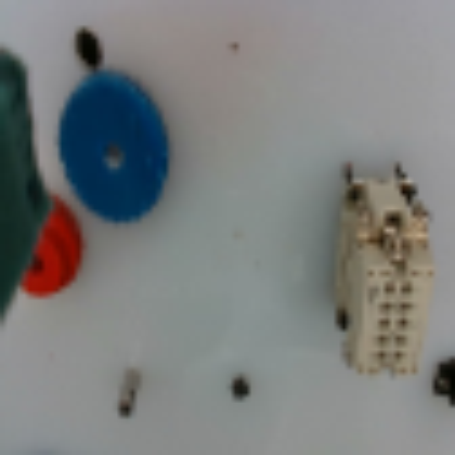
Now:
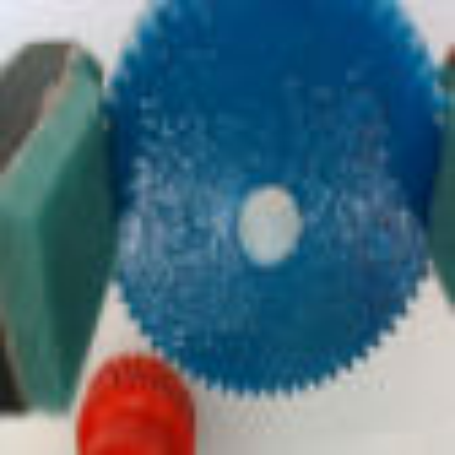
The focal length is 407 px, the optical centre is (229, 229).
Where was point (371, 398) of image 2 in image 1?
out of view
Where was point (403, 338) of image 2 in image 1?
out of view
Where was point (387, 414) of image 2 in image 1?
out of view
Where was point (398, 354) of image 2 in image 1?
out of view
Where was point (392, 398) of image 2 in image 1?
out of view
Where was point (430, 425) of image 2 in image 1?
out of view
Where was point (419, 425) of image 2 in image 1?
out of view
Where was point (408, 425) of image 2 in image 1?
out of view
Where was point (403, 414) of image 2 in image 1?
out of view
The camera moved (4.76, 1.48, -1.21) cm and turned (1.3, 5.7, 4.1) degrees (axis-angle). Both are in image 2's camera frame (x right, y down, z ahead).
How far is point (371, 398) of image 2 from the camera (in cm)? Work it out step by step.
In image 1: out of view, so can't triangulate
Estimated depth ≈ 28.7 cm
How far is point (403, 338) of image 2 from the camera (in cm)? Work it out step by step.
In image 1: out of view, so can't triangulate
Estimated depth ≈ 27.5 cm
